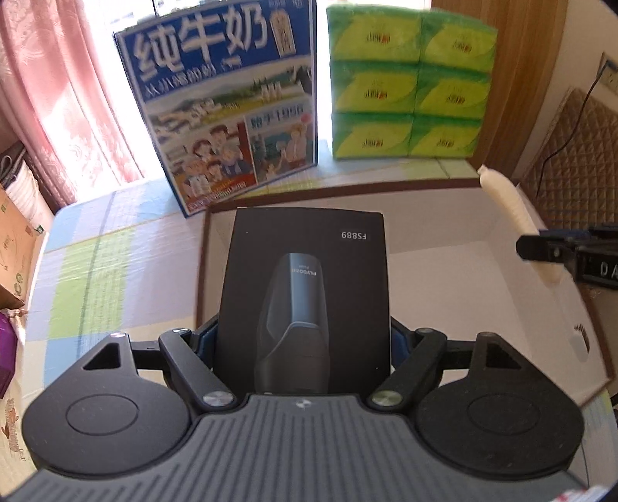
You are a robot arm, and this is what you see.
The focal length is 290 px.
Estimate the real-world distance between the surface at (230, 473) and the surface at (62, 199). Report lengths in cm. Just about 167.3 cm.
Which is the more faraway one, the surface at (234, 113) or the surface at (132, 80)? The surface at (234, 113), it's more distant.
How far is the surface at (104, 141) from where the picture was taken (cm)? 105.6 cm or so.
What's the z-distance of the surface at (122, 98) from the camera (cm)? Close to 94.3 cm.
Does the camera see the surface at (62, 199) from a shorter distance than the surface at (230, 473)? Write 1 for yes and 0 for no. 0
Tell me the distance between the camera and the surface at (373, 370). Report lengths in cm. The depth is 11.3 cm.
